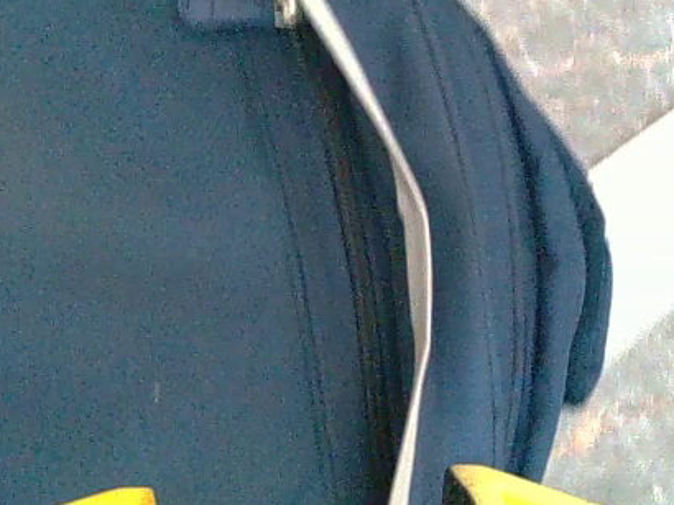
Input: Length of the straight line joining the spot at x=53, y=300 and the spot at x=574, y=413?
[A] 201.9 centimetres
[B] 26.8 centimetres
[C] 103.0 centimetres
[D] 52.6 centimetres
Output: B
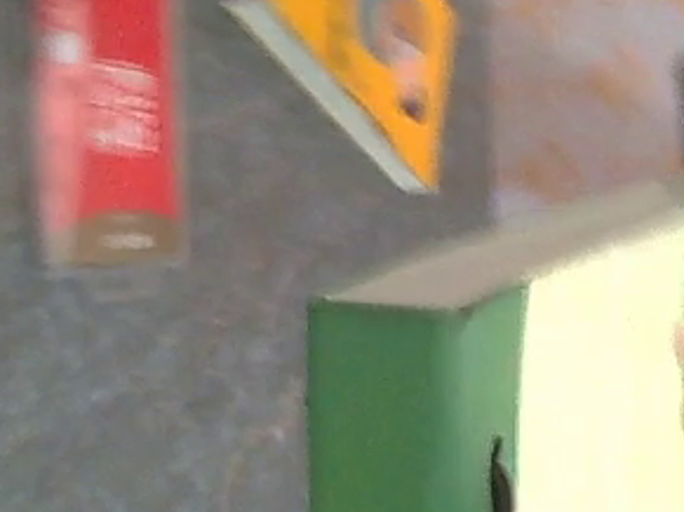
Input: Length of the straight line joining the spot at x=149, y=463 and the spot at x=233, y=473?
[A] 6.3 centimetres
[B] 4.1 centimetres
Output: A
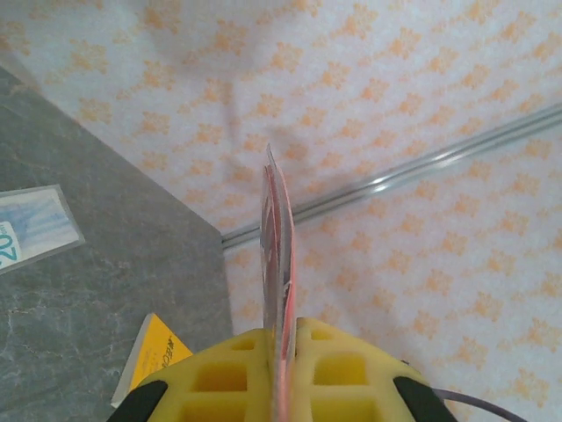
Input: Length of the straight line joining the spot at x=86, y=275 and the spot at x=121, y=309?
[A] 3.4 centimetres
[B] 7.5 centimetres
Output: B
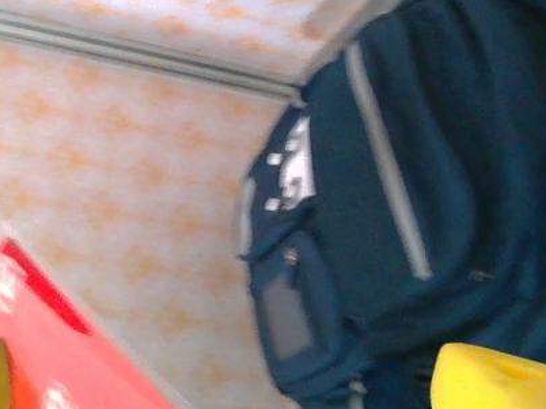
Input: Length of the straight line joining the spot at x=91, y=139 and the spot at x=226, y=21?
[A] 44.4 centimetres
[B] 27.0 centimetres
Output: B
